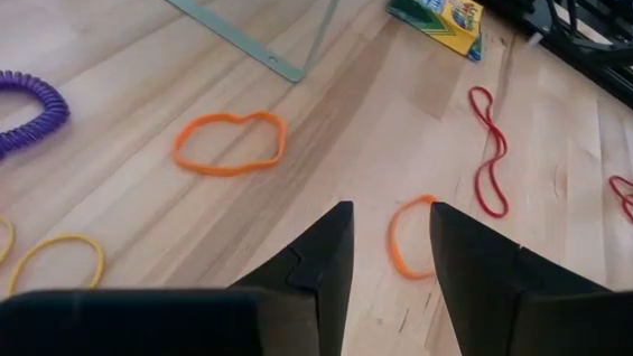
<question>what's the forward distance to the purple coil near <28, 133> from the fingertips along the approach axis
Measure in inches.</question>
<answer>2.8</answer>
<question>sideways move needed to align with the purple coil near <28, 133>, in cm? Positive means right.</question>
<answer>-17.4</answer>
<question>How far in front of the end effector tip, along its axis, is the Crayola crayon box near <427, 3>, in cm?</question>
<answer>31.5</answer>
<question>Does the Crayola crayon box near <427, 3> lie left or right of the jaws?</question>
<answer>right</answer>
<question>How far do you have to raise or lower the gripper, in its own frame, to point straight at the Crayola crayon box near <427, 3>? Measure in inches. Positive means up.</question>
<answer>3.1</answer>
